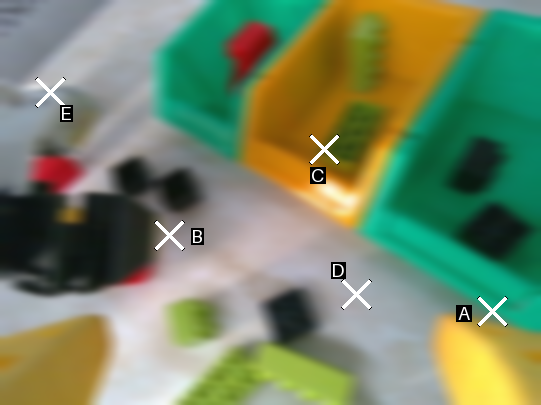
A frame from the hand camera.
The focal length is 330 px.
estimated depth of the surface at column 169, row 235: 12.7 inches
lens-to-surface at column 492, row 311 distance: 8.9 inches
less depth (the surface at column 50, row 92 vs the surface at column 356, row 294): The surface at column 50, row 92
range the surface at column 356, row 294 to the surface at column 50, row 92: 10.0 inches
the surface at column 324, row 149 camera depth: 11.3 inches
